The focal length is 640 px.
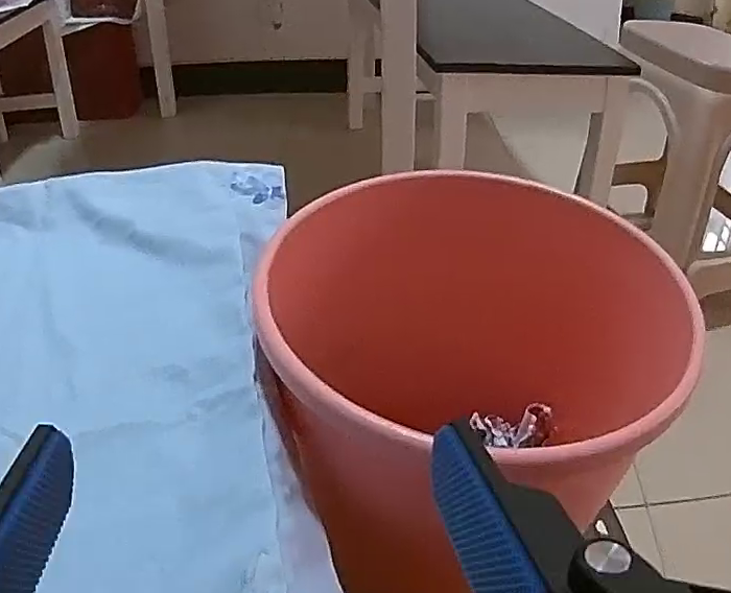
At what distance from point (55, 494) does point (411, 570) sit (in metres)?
0.23

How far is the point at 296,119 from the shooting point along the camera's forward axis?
1.78 meters

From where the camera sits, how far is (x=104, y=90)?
1.74m

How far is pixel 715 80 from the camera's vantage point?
2.766 ft

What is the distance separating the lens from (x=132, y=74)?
5.804 ft

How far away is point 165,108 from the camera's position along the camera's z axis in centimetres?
179.3

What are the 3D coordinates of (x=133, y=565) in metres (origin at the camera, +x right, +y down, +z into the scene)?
(-0.083, 0.102, 0.214)

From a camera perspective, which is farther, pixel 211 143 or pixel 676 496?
pixel 211 143

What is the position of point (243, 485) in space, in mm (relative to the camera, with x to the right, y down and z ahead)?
(-46, 75, 242)

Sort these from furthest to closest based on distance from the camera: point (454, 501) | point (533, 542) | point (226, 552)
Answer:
point (226, 552)
point (454, 501)
point (533, 542)

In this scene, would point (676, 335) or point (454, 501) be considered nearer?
point (454, 501)

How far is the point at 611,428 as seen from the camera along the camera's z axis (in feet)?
1.17

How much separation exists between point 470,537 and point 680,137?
3.214 feet

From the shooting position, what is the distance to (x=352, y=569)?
1.076 ft

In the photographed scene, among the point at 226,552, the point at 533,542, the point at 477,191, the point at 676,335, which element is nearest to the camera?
the point at 533,542

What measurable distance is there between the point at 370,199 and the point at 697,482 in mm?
718

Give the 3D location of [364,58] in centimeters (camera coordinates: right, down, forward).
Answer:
(1.2, -63.1, 163.8)

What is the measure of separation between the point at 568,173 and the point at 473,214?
1.26 metres

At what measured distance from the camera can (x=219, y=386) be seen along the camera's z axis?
28.5 centimetres

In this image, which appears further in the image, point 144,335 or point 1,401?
point 144,335

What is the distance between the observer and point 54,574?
0.678 ft

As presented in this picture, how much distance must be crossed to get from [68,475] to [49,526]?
0.044ft

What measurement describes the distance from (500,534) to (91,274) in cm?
33.1
